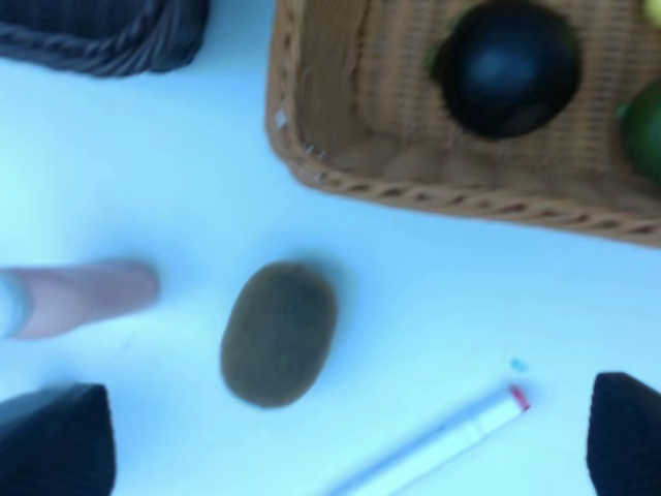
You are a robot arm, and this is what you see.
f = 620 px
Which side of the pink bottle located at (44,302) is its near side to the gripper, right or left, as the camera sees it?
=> right
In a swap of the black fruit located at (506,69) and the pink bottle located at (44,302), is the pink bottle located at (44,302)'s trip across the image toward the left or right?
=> right
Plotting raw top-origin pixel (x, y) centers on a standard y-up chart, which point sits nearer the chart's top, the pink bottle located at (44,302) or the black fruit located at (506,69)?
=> the pink bottle
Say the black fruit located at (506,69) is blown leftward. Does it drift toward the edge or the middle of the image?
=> the middle
